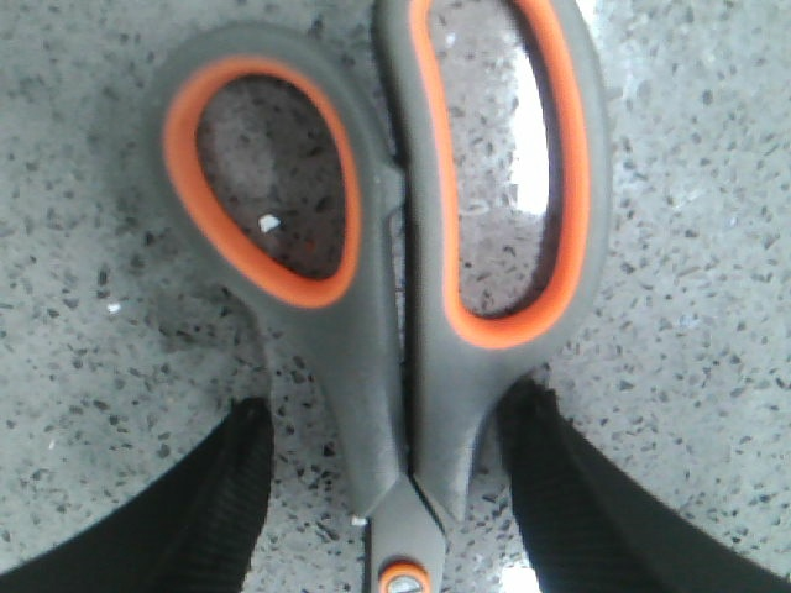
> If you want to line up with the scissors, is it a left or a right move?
right
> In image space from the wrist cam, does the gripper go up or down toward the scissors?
up
